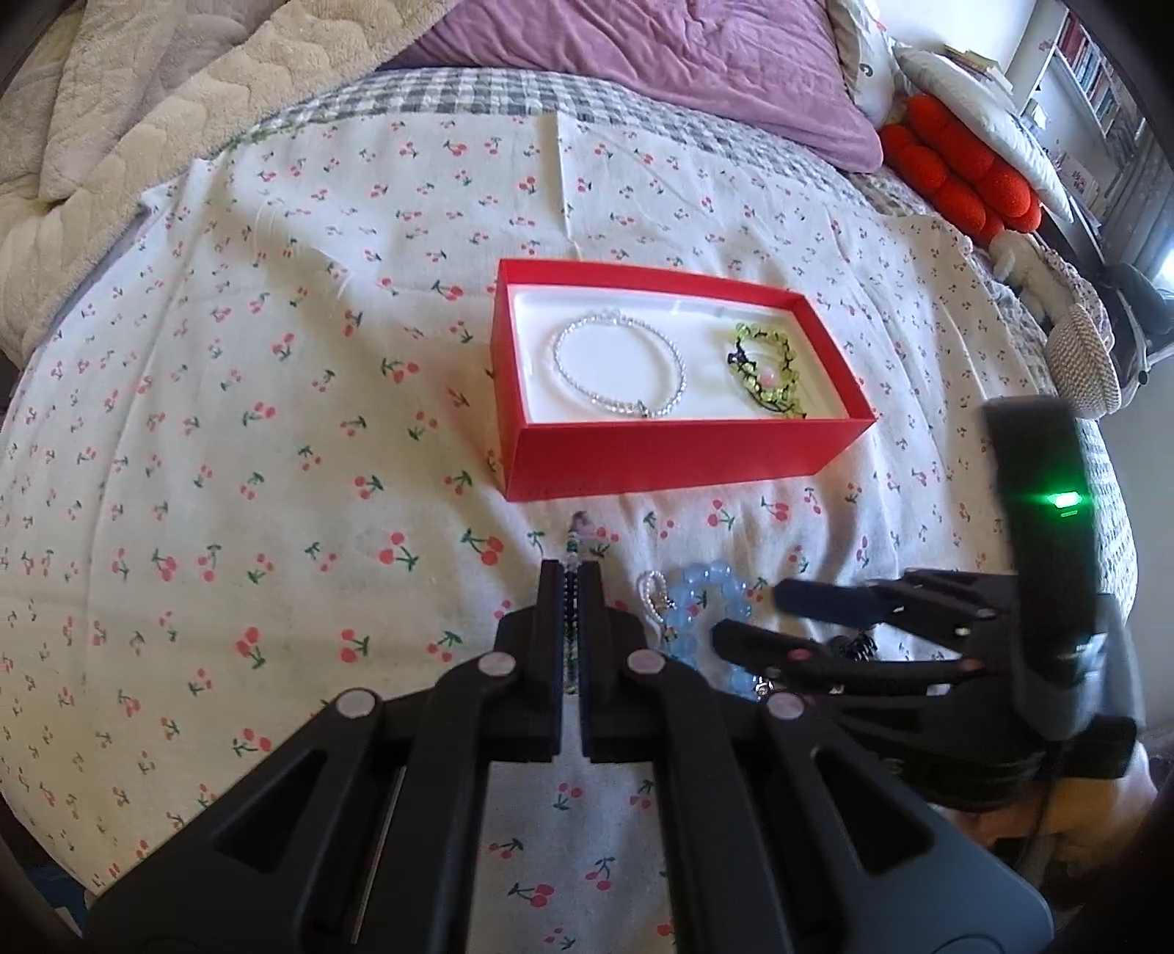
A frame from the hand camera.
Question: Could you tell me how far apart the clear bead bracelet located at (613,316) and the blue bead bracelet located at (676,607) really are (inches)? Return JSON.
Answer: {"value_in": 5.3}

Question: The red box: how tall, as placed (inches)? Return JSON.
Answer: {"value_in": 1.9}

